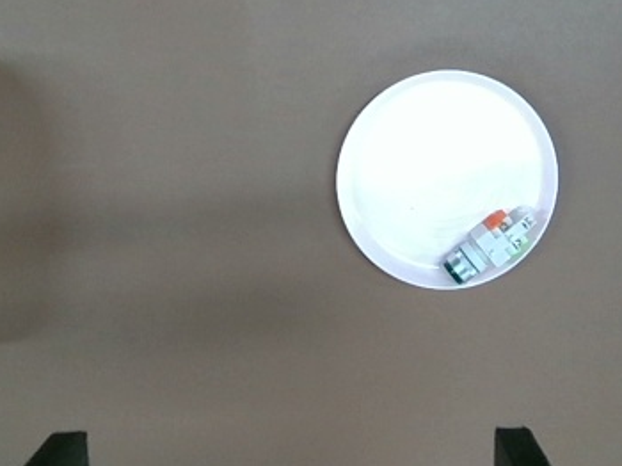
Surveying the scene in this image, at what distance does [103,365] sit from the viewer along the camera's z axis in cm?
64.7

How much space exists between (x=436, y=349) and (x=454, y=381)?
0.03 meters

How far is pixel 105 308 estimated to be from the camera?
25.01 inches

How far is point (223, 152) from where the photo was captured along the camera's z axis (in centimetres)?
59.7

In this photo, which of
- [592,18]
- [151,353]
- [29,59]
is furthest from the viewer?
[151,353]

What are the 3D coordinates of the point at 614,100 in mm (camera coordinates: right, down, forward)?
(255, -111, 562)

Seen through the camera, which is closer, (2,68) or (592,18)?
(592,18)

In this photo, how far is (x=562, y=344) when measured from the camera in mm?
608

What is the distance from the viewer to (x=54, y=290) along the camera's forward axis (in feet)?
2.09

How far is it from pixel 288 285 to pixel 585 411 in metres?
0.29

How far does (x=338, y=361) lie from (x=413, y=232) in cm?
13.7

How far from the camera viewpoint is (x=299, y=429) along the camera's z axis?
0.64m

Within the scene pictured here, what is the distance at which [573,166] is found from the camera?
0.58 metres

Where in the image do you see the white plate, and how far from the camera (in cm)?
[404, 162], 58.3 cm

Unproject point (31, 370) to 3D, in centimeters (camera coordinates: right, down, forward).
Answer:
(-25.9, 12.7, 65.4)

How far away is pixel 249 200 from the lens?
60.4 centimetres

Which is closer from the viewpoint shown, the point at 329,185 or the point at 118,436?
the point at 329,185

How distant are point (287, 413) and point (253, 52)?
325mm
